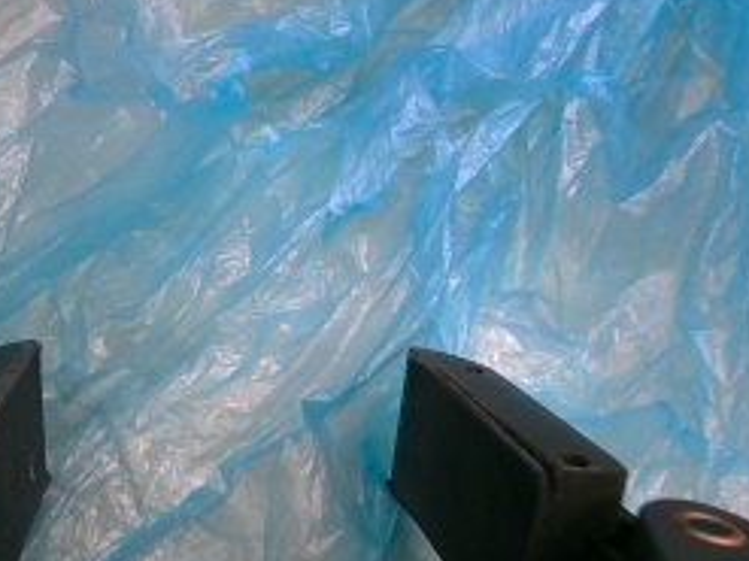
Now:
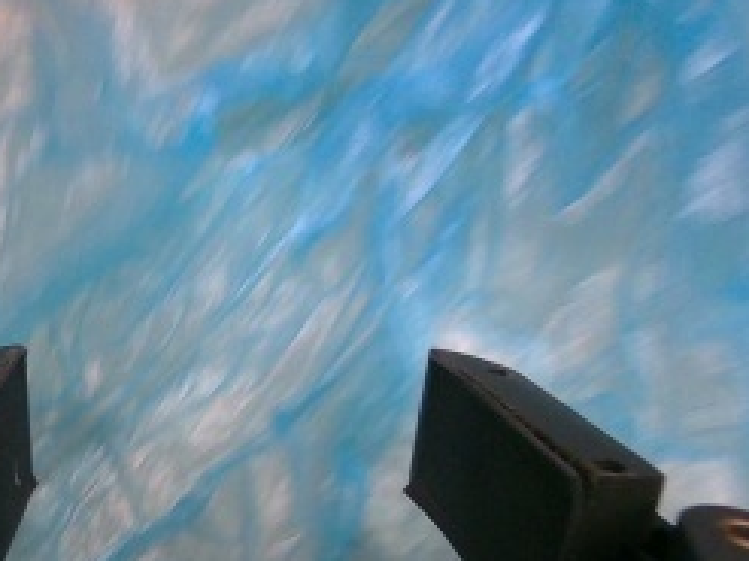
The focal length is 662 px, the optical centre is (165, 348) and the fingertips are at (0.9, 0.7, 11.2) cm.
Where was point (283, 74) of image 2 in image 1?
[320, 39]
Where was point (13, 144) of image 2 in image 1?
[34, 76]
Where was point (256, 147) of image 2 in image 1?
[283, 117]
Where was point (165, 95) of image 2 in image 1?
[194, 47]
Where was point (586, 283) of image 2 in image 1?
[642, 284]
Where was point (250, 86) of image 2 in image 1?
[285, 47]
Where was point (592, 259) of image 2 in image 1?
[648, 259]
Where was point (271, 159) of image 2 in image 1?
[300, 129]
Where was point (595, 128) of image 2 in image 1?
[648, 125]
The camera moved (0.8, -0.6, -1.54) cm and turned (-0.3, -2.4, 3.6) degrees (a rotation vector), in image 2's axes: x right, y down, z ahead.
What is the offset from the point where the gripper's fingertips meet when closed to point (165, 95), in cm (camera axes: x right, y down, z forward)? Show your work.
In image 1: (194, 47)
Lens distortion: small
With the camera's turn undone = (194, 47) rotated by (0.3, 2.4, -3.6) degrees = (203, 40)
Parallax in y = 40 - 95 = -55 px
Pixels from centre = 40 - 348 = -308 px
Depth = (focal length * move down - pixels from centre * move ahead) / parallax = (662 * (-0.6) - (-308) * (-1.54)) / (-55) = (-397.2 - 474.32) / (-55) = -871.52 / (-55) = 15.8 cm
Right of the camera = (x - centre x) * depth / focal length = (165 - 165) * 15.8 / 662 = 0.0 cm
Down from the camera = (y - centre y) * depth / focal length = (95 - 348) * 15.8 / 662 = -6.0 cm
From the fingertips = (right, down, depth) - fingertips = (0.0, -6.0, 15.8) - (0.9, 0.7, 11.2) = (-0.9, -6.7, 4.6) cm
Between the fingers? no
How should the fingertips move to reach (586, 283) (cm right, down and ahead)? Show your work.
In image 1: (642, 284)
Lens distortion: small
With the camera's turn undone = (642, 284) rotated by (0.3, 2.4, -3.6) degrees = (680, 247)
Parallax in x = 680 - 586 = 94 px
Pixels from centre = 680 - 165 = 515 px
Depth = (focal length * move right - pixels from centre * move ahead) / parallax = (662 * 0.8 - 515 * (-1.54)) / 94 = (529.6 - (-793.1)) / 94 = 1322.7 / 94 = 14.1 cm
Right of the camera = (x - centre x) * depth / focal length = (586 - 165) * 14.1 / 662 = 9.0 cm
Down from the camera = (y - centre y) * depth / focal length = (283 - 348) * 14.1 / 662 = -1.4 cm
From the fingertips = (right, down, depth) - fingertips = (9.0, -1.4, 14.1) - (0.9, 0.7, 11.2) = (8.1, -2.1, 2.9) cm
Between the fingers? no
